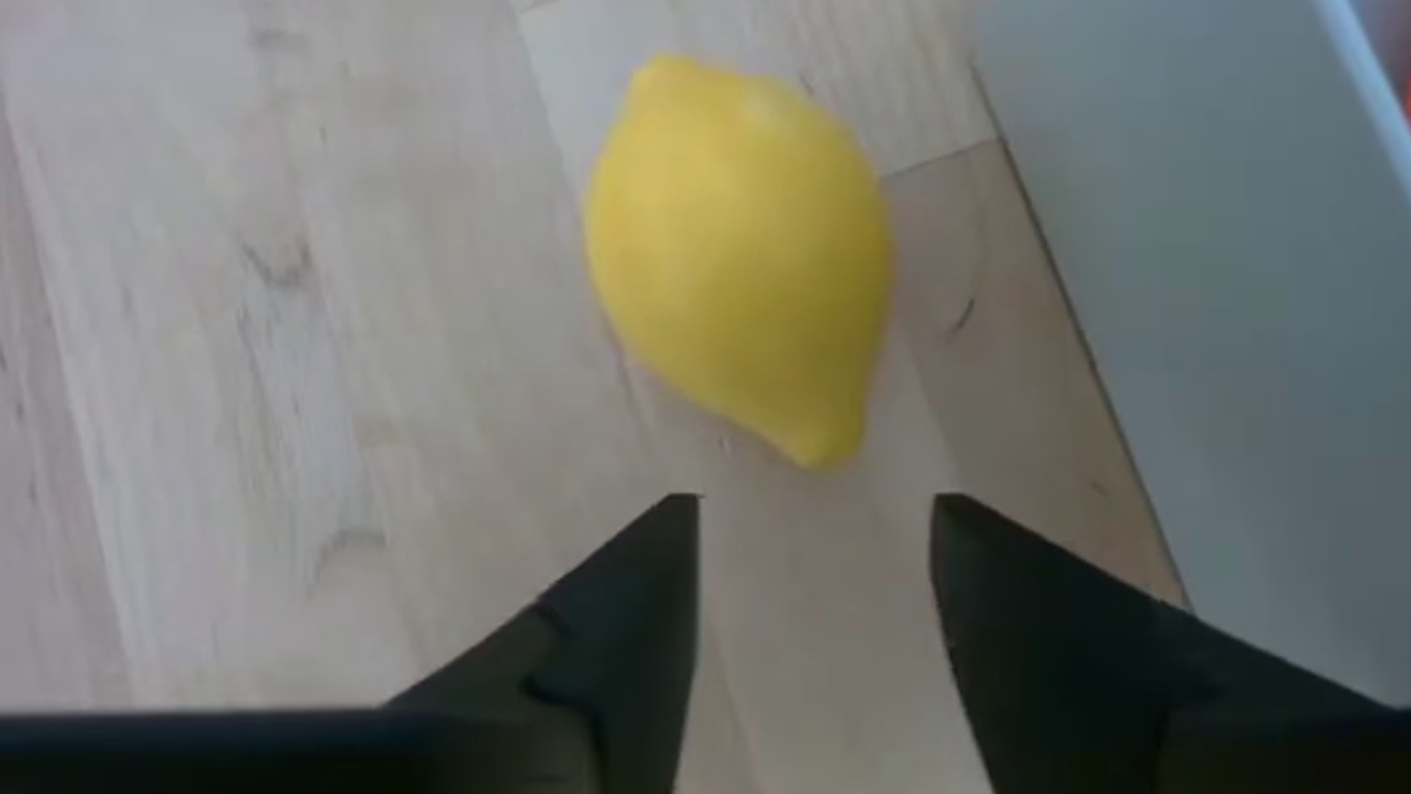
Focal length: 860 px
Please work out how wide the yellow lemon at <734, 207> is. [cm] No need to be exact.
4cm
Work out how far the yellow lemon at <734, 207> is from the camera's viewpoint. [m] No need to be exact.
0.11m
